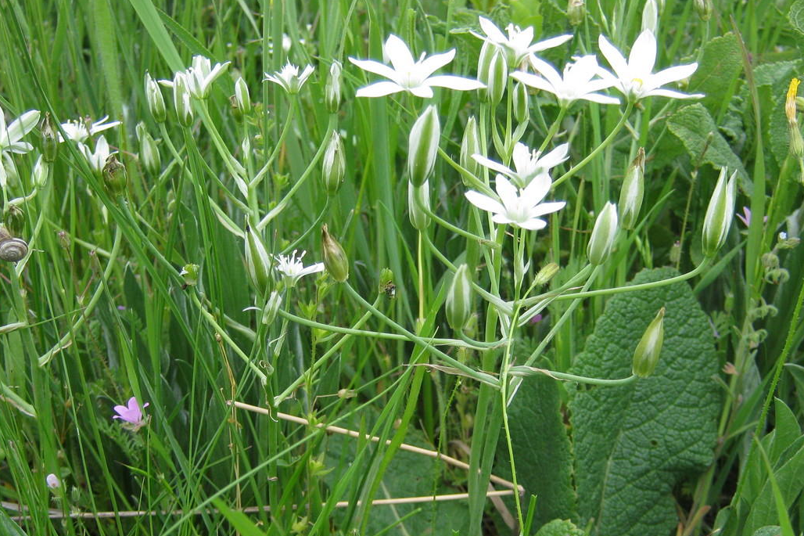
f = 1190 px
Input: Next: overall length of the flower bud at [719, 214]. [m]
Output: 0.022 meters
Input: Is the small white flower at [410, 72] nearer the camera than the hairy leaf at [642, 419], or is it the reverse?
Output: the small white flower
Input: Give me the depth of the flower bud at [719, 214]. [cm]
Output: 29.0 centimeters
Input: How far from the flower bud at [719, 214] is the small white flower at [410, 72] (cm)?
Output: 8.4 centimeters
